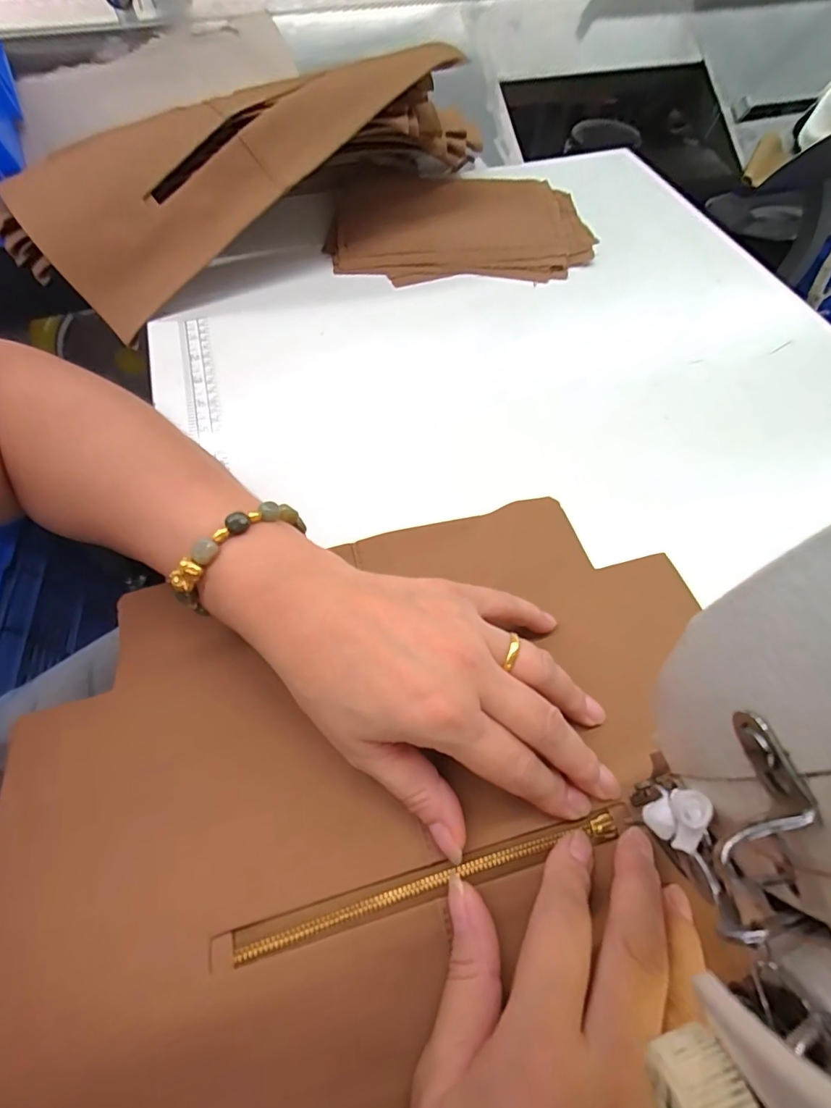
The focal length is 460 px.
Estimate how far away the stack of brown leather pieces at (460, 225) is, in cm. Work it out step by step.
Opposite edges: (326, 239), (596, 239)
Physical size ≈ 25.3 cm
Size in the image = 596 − 326 = 270 px
Distance from the camera = focal length × physical size / size in the image = 460 × 25.3 / 270 = 43.1 cm
